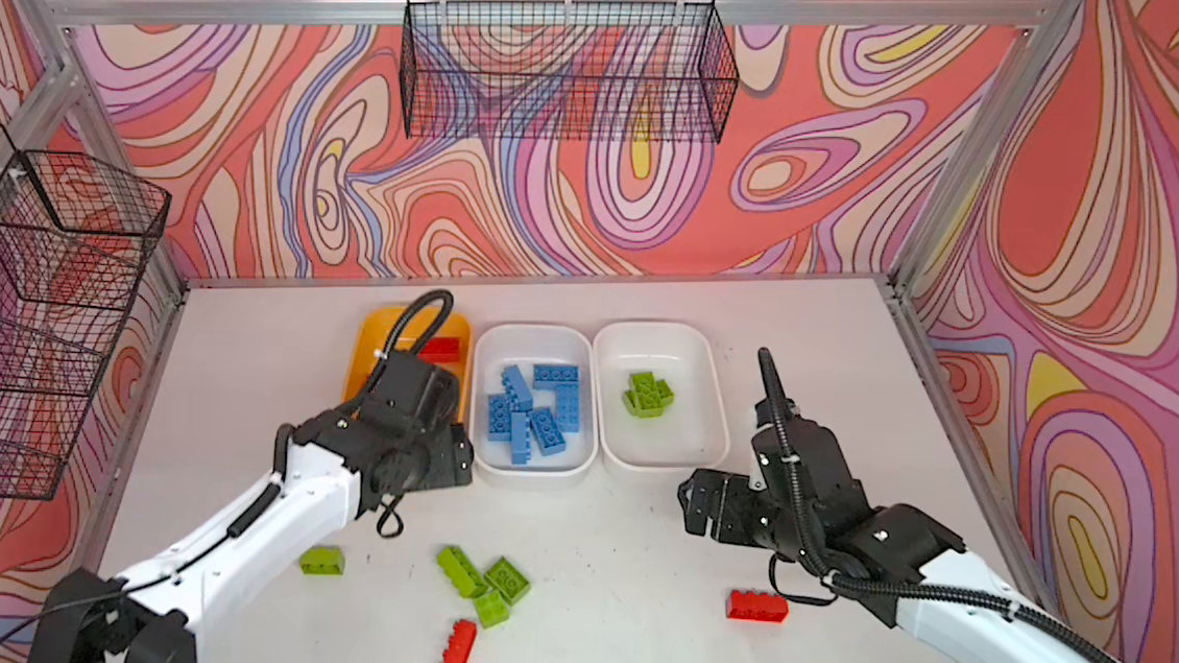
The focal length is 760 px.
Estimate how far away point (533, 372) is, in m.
1.099
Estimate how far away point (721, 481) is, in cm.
74.2
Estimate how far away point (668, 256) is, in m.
1.263
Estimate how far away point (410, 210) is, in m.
1.189
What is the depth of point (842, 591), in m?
0.583
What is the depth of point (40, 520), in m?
0.917
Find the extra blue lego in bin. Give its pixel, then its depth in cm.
(570, 398), 107.8 cm
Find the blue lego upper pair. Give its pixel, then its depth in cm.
(518, 397), 106.4 cm
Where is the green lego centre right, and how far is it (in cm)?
(652, 406), 103.8 cm
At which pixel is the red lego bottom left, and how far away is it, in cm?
(458, 646), 84.5 cm
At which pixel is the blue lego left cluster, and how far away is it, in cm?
(499, 409), 105.1 cm
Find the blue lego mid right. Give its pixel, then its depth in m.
(545, 376), 1.088 m
